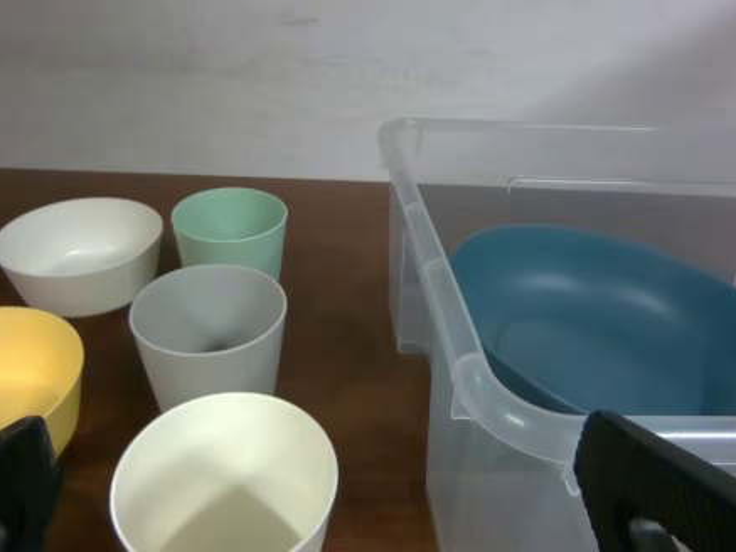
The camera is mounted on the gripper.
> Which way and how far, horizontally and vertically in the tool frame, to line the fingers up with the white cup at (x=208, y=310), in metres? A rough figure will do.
0.07 left / 0.10 down
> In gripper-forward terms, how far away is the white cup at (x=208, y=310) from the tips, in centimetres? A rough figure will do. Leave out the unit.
19
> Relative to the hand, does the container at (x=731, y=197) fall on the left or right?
right
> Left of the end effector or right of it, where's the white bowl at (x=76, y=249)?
left
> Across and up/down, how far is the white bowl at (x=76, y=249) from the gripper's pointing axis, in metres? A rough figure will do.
0.21 left / 0.13 down
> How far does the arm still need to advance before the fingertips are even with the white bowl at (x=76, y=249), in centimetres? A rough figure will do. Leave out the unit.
33
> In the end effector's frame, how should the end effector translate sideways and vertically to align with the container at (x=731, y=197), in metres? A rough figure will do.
0.30 right / 0.07 down
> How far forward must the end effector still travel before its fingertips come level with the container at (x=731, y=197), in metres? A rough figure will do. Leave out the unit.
0.30
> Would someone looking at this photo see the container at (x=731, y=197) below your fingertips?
no
